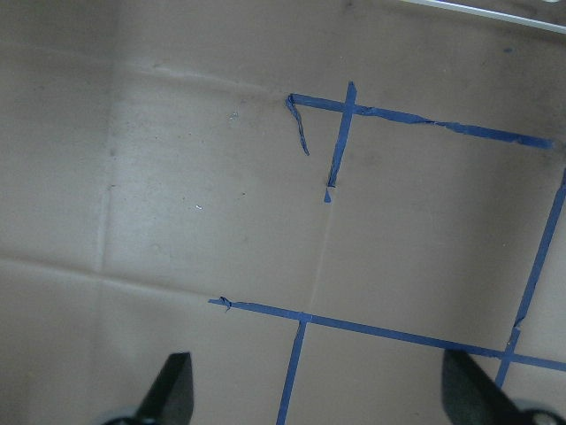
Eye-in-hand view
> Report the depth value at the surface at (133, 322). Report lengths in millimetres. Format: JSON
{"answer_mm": 490}
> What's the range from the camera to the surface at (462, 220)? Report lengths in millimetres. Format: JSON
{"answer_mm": 442}
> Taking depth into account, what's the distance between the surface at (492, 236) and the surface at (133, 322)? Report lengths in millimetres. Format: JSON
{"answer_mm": 420}
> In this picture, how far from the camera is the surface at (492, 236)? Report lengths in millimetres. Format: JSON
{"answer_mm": 444}
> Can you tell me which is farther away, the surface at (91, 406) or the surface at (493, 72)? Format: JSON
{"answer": "surface at (91, 406)"}
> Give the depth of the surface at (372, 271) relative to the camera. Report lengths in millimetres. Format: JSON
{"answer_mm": 459}
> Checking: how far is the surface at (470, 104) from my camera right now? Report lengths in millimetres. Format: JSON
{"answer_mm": 418}
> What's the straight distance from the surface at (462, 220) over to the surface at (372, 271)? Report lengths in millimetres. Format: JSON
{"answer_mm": 111}
